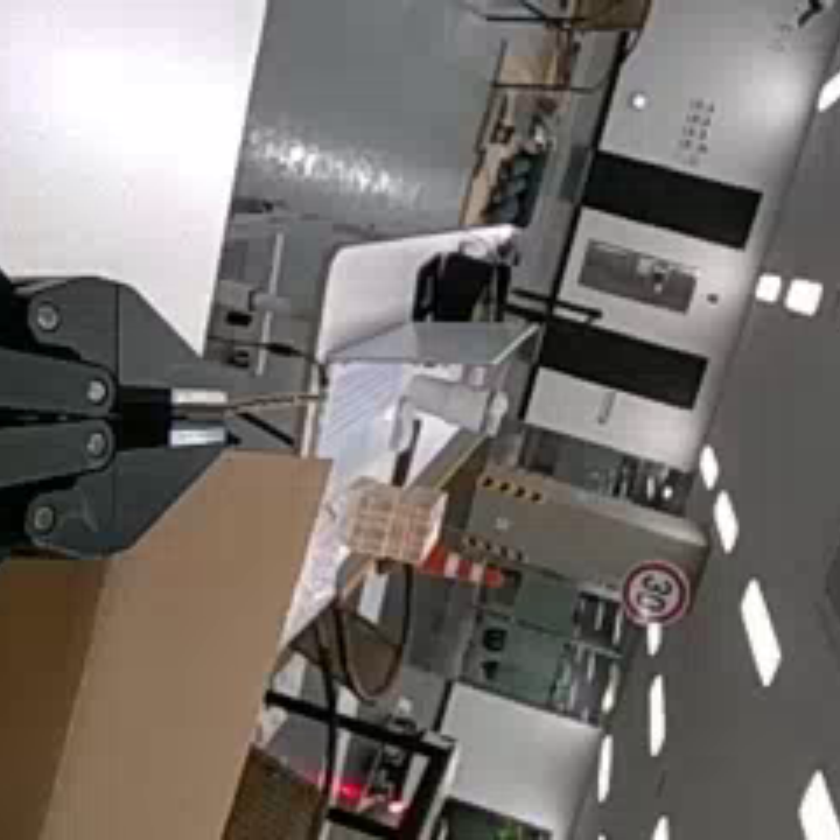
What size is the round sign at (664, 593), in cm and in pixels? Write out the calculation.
Real size ≈ 43.8 cm
Edges: (624, 593), (691, 593)
Size in pixels = 691 - 624 = 67 px
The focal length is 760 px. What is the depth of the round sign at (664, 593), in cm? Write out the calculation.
Depth = focal length · real size / size in pixels = 760 · 43.8 / 67 = 496.8 cm
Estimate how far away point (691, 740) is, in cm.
668.8
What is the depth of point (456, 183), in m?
4.140
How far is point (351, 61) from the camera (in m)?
2.621
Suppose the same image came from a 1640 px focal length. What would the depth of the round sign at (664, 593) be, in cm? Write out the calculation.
Depth = focal length · real size / size in pixels = 1640 · 43.8 / 67 = 1072.1 cm
